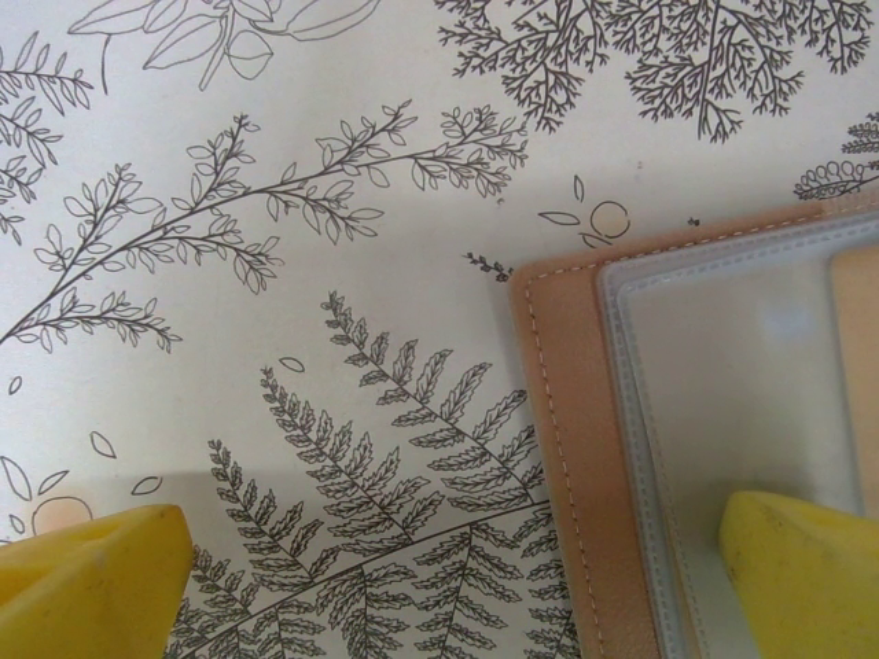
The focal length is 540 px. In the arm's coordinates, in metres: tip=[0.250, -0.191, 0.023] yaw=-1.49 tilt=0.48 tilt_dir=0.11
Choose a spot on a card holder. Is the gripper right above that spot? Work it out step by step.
Card holder: at (570, 468)
Going straight down, the gripper lands at: (454, 507)
Gap right in the picture ≈ 0.022 m
Gap up in the picture ≈ 0.008 m
Picture right, in the arm's axes = (cos(yaw), sin(yaw)) = (cos(-1.49), sin(-1.49)) = (0.081, -0.997)
Picture up, in the arm's axes = (-sin(yaw), cos(yaw)) = (0.997, 0.081)
Move = gap right * picture right + gap up * picture up = 0.022 * (0.081, -0.997) + 0.008 * (0.997, 0.081) = (0.010, -0.021) m
Goal = tip + move = (0.250, -0.191) + (0.010, -0.021) = (0.260, -0.212) m
Distance to move = sqrt(0.010^2 + (-0.021)^2) = 0.023 m
Lined up (within 0.02 m)? 0.023 >= 0.02, so no
